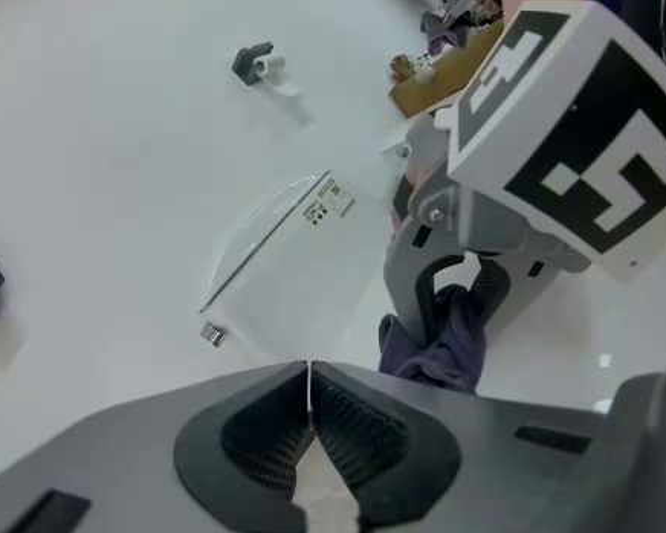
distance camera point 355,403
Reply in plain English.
3.1 inches from the camera.

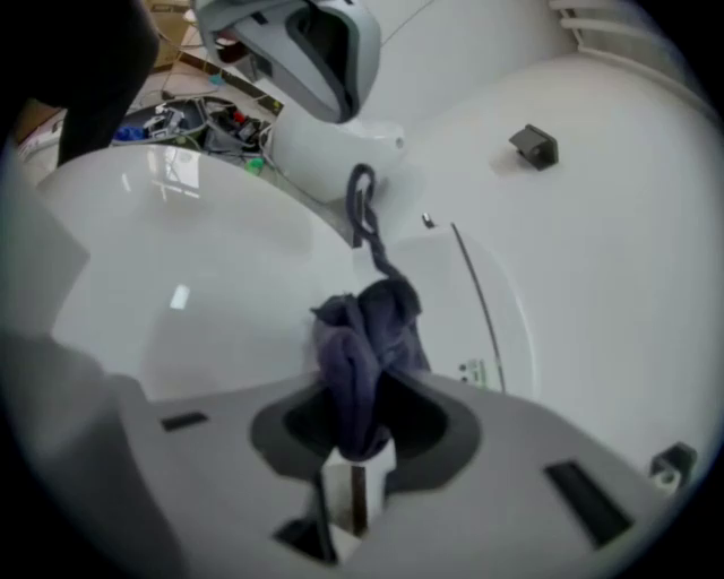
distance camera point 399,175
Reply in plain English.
40.7 inches from the camera.

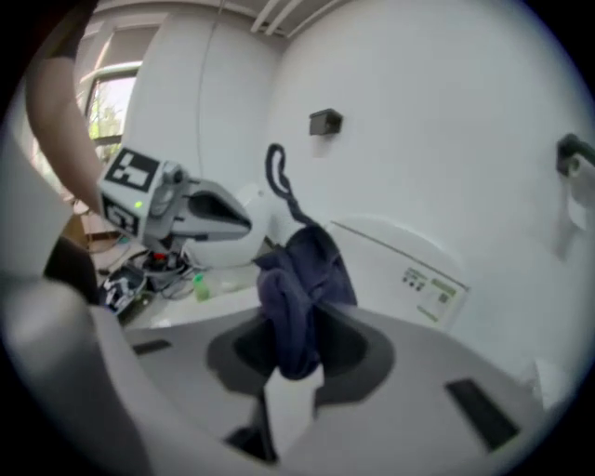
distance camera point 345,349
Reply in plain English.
2.6 inches from the camera.

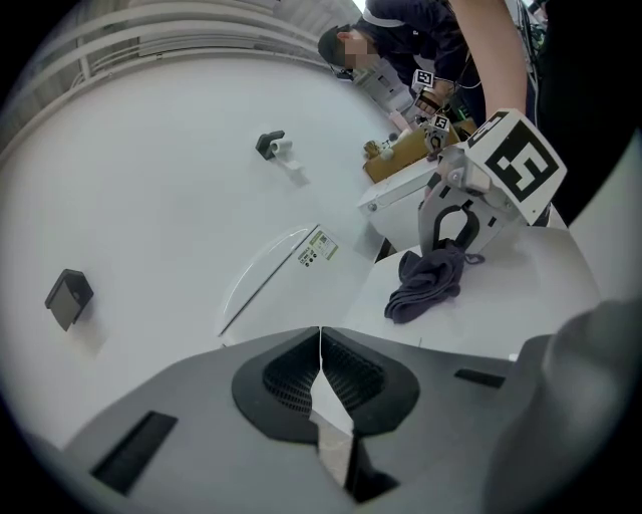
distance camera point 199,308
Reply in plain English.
17.4 inches from the camera.

